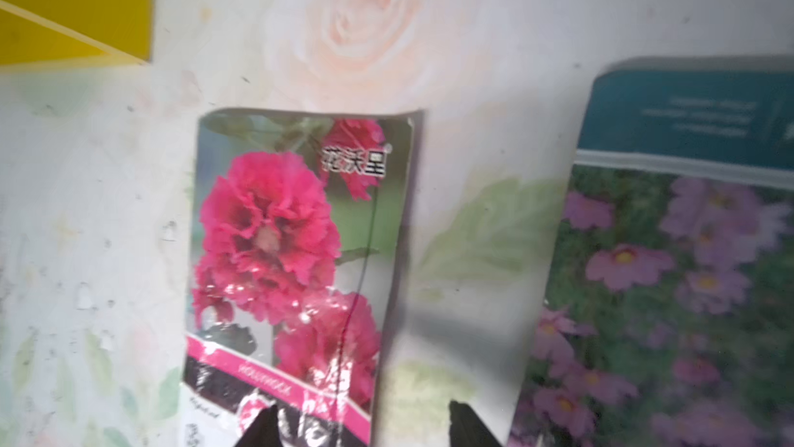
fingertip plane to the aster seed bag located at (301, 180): 2.8 inches
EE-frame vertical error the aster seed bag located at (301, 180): 1.7 inches up
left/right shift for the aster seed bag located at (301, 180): 1.0 inches left
